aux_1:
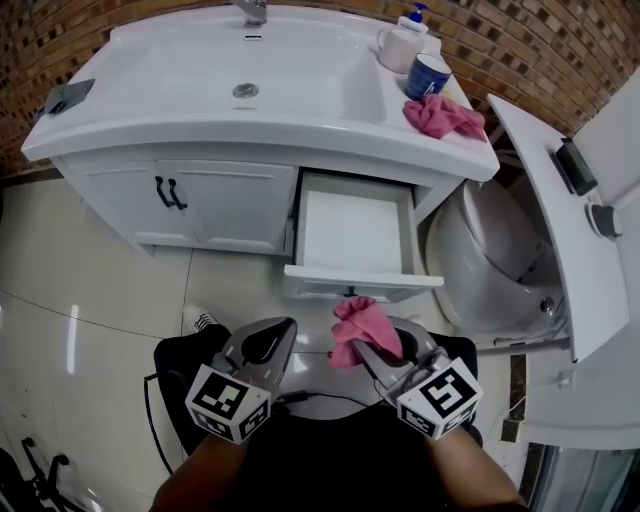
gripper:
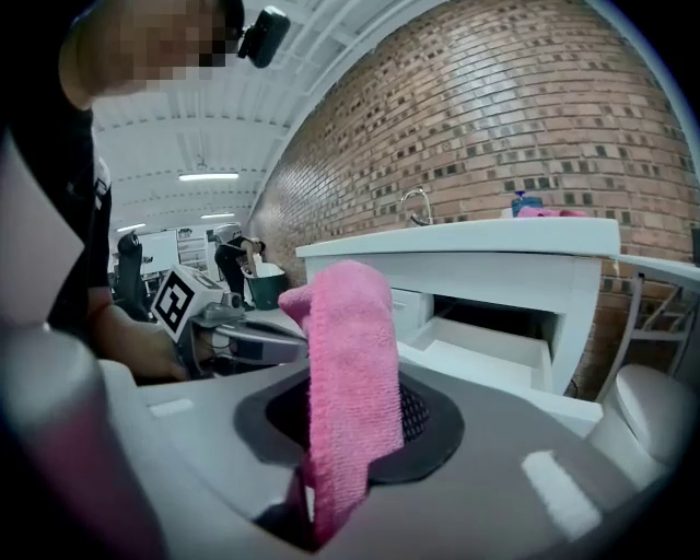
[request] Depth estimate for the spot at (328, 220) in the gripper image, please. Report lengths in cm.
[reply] 147.3
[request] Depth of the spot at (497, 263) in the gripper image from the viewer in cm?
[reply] 23.4
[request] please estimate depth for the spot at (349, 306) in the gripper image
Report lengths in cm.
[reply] 8.1
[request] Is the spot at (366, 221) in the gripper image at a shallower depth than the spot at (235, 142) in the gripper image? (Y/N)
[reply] Y
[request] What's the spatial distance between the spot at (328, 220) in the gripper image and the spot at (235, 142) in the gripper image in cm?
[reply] 280.7
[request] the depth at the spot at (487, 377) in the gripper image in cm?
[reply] 22.6
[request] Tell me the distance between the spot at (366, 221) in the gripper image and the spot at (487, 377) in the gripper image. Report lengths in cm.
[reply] 105.7
